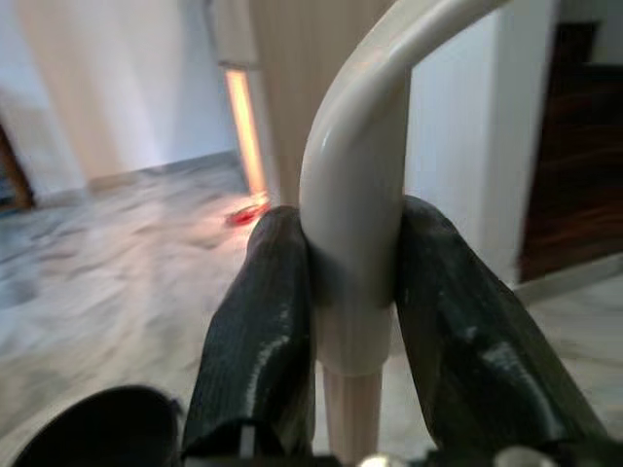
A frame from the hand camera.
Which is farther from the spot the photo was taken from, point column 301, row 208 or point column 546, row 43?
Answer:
point column 546, row 43
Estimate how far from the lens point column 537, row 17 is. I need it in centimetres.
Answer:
about 81.3 centimeters
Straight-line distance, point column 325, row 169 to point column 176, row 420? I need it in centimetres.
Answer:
about 78.1 centimeters
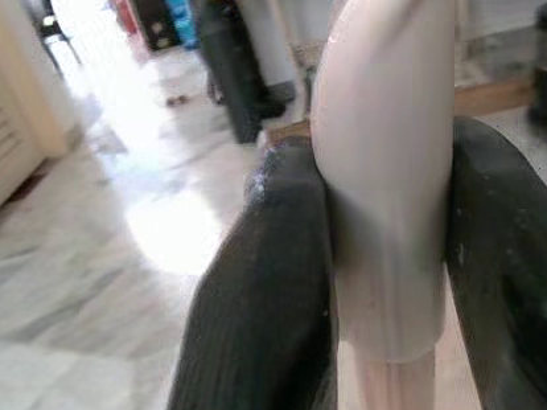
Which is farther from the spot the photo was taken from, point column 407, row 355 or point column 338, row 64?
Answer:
point column 407, row 355
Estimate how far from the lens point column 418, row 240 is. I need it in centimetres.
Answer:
about 8.2 centimeters
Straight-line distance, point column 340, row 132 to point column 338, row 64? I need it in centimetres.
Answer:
about 1.0 centimeters
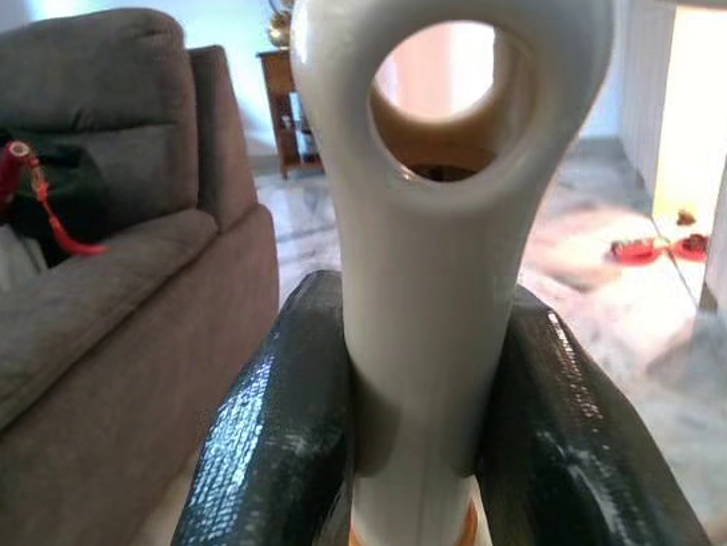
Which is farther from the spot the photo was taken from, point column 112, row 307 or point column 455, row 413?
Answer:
point column 112, row 307
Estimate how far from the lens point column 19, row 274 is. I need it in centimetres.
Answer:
about 95.6 centimeters
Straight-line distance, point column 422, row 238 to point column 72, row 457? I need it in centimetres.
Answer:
about 91.2 centimeters
